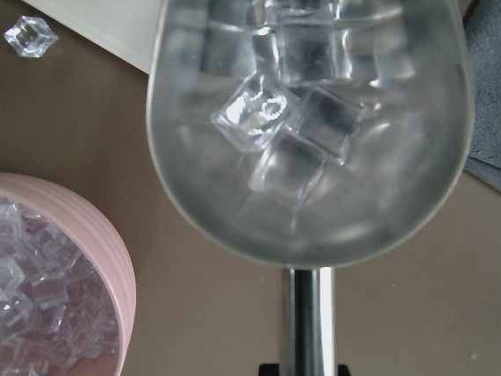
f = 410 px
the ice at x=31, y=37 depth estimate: 305 mm
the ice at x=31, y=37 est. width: 33 mm
